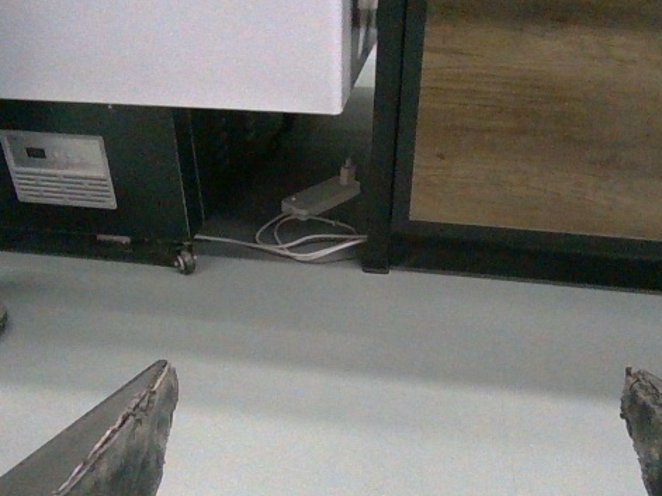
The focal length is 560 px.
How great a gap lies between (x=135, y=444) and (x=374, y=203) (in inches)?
36.99

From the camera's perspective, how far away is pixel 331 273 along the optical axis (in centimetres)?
107.6

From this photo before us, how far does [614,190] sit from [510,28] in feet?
1.067

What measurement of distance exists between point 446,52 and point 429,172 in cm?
19.8

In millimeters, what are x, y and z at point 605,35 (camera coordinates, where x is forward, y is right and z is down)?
(822, 407, -315)

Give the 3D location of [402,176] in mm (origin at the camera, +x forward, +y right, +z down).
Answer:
(976, 125, -124)

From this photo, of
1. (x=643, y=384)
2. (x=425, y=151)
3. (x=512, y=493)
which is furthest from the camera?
(x=425, y=151)

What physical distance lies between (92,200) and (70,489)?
3.645 ft

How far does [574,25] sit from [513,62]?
9.7 centimetres

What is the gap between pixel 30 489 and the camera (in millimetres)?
68

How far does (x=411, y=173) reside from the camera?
973 mm

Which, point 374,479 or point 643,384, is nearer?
point 643,384

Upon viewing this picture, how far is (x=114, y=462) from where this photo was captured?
0.078 meters

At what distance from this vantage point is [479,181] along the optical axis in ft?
3.157

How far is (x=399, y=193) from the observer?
0.993m

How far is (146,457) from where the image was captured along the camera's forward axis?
88 mm

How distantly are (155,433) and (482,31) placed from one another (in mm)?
878

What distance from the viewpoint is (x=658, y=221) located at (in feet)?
3.098

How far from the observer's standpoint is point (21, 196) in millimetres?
1106

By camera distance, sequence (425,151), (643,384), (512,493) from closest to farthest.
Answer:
(643,384) → (512,493) → (425,151)

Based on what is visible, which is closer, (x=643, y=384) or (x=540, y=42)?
(x=643, y=384)

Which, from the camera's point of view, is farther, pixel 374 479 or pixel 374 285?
pixel 374 285

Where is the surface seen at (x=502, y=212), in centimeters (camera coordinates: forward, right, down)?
(98.3, 30.4, -6.2)
